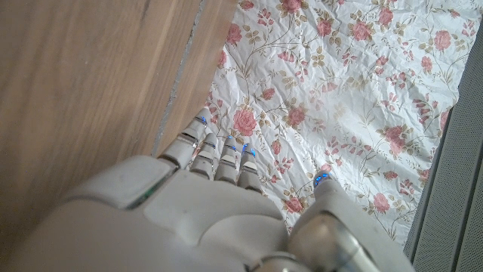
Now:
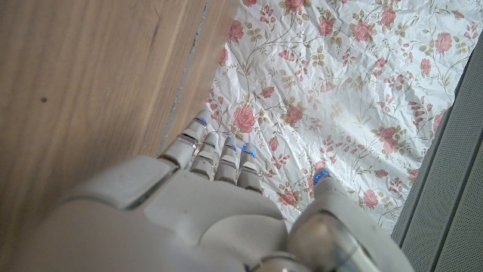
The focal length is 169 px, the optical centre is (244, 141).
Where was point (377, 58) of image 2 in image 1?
[378, 57]
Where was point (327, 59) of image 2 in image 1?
[327, 59]
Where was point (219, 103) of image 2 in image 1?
[219, 107]
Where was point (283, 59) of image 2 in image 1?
[282, 60]
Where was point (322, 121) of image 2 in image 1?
[326, 122]
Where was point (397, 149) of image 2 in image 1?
[404, 149]
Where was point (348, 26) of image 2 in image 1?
[346, 26]
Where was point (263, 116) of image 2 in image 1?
[264, 119]
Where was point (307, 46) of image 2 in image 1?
[306, 47]
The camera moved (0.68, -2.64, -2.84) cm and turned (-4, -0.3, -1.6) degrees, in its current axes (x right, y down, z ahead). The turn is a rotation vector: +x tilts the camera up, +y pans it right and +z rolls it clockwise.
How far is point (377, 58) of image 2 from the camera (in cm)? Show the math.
In image 1: (378, 57)
Lens distortion: small, but non-square pixels can throw off triangulation
Depth ≈ 55.8 cm
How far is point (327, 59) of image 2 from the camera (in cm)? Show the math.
In image 1: (327, 59)
Lens distortion: small, but non-square pixels can throw off triangulation
Depth ≈ 56.3 cm
